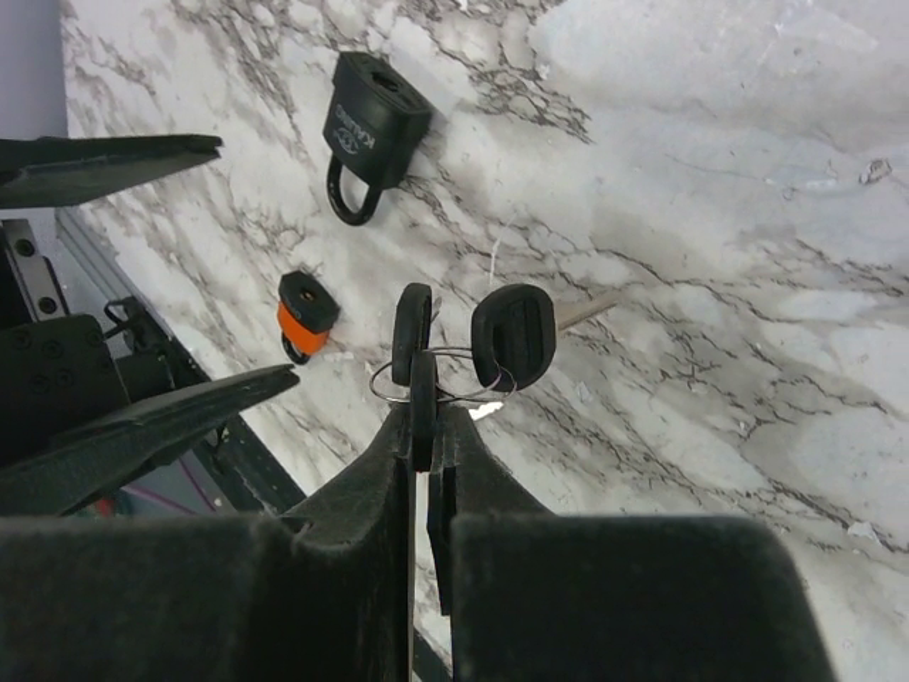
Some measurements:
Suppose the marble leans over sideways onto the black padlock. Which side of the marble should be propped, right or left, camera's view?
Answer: left
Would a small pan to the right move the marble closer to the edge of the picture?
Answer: no
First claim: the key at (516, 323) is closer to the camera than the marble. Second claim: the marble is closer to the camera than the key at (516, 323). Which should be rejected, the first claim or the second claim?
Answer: the second claim
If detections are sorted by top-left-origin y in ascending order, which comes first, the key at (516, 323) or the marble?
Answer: the marble
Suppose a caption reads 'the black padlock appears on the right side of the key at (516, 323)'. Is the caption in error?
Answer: yes
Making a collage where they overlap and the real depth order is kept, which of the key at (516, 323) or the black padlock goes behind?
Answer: the black padlock
